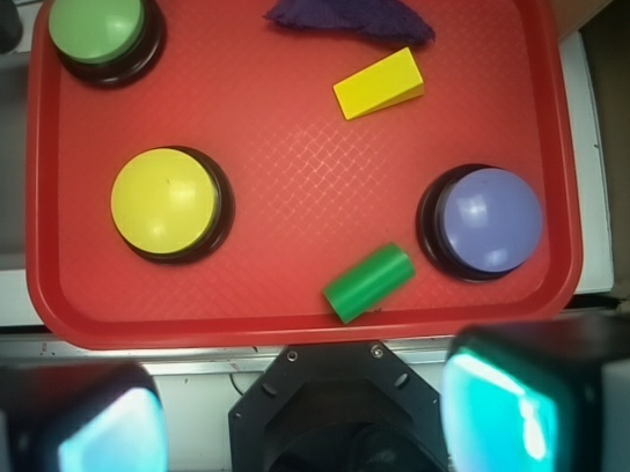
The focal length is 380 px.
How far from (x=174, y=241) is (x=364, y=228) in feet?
0.432

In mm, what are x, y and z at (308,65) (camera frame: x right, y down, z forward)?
(-5, -129, 288)

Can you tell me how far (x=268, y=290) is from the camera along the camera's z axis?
0.274 metres

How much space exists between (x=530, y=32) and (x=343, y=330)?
27.3 centimetres

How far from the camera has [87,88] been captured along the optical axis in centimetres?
28.4

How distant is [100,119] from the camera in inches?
11.08

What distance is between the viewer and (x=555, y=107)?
28.1cm

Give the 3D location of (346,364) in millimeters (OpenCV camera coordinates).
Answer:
(22, 88, 258)

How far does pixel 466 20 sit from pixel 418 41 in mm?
51

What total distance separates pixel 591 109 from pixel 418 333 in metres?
0.230

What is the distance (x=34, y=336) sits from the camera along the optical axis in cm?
27.5

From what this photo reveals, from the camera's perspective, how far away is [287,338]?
0.859 feet

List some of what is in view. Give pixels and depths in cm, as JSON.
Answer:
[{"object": "dark purple cloth", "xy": [349, 2], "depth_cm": 27.8}, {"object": "yellow wedge block", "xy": [381, 83], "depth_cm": 27.4}, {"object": "green button", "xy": [99, 16], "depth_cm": 25.3}, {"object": "blue-purple button", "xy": [489, 220], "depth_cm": 24.7}, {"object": "small green cylinder", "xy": [370, 282], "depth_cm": 25.4}, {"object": "yellow button", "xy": [166, 201], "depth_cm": 24.3}]

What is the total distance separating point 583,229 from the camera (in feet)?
0.951

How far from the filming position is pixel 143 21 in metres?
0.259
